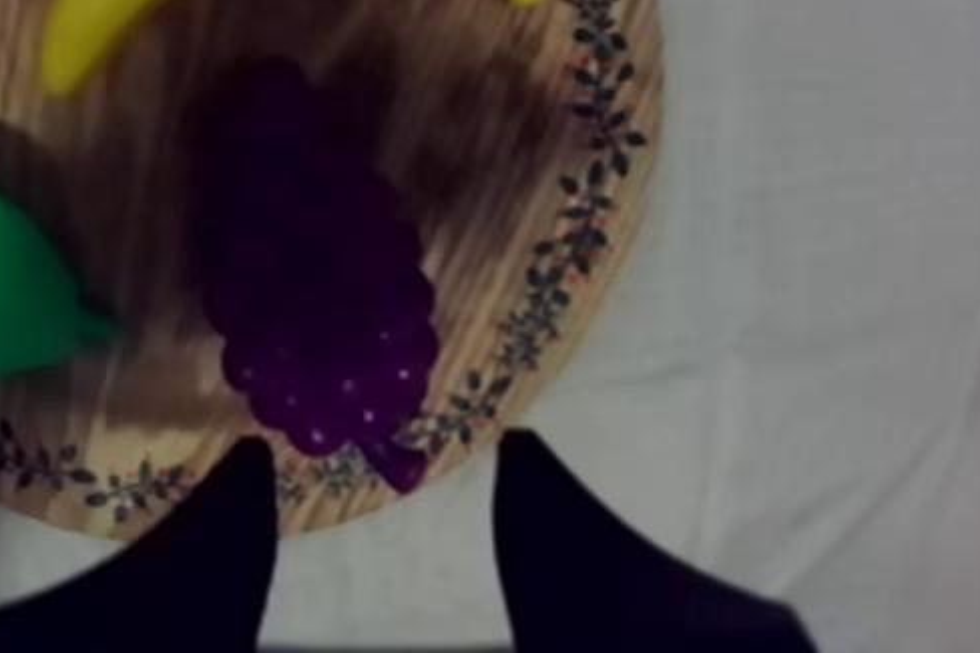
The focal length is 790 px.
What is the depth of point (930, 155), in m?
0.288
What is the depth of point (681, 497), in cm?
31.3
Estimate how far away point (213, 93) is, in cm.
22.3
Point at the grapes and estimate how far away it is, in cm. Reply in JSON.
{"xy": [312, 282], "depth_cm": 19.9}
